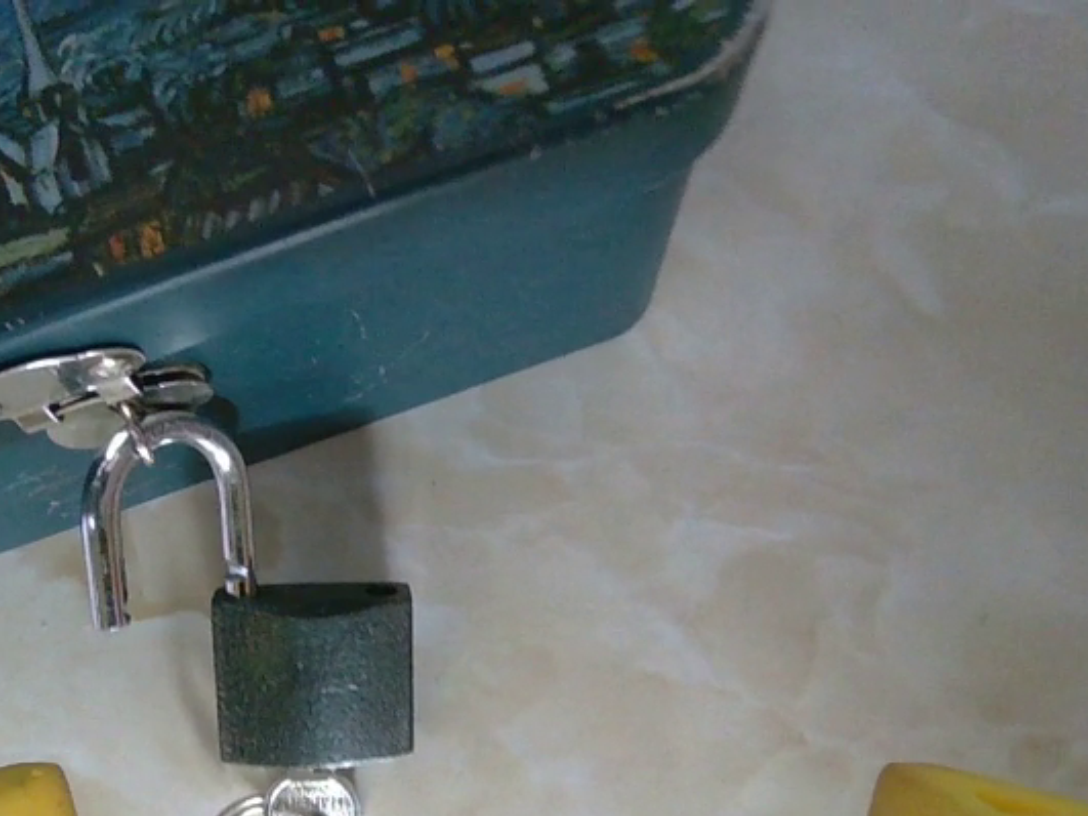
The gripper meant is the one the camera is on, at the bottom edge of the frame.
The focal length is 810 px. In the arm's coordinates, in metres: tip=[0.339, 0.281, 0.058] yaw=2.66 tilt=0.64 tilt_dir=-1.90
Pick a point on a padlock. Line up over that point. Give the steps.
Padlock: pixel (314, 673)
Going straight down, the gripper lands at: (501, 752)
Gap right in the image ≈ -0.027 m
Gap up in the image ≈ 0.014 m
Image right, in the arm's axes = (cos(yaw), sin(yaw)) = (cos(2.66), sin(2.66)) = (-0.886, 0.463)
Image up, in the arm's axes = (-sin(yaw), cos(yaw)) = (-0.463, -0.886)
Move = gap right × image right + gap up × image up = -0.027 × (-0.886, 0.463) + 0.014 × (-0.463, -0.886) = (0.017, -0.025) m
Target = tip + move = (0.339, 0.281) + (0.017, -0.025) = (0.356, 0.256) m
Distance to move = √(0.017² + (-0.025)²) = 0.030 m
Already lined up (within 0.02 m)? 0.030 ≥ 0.02, so no
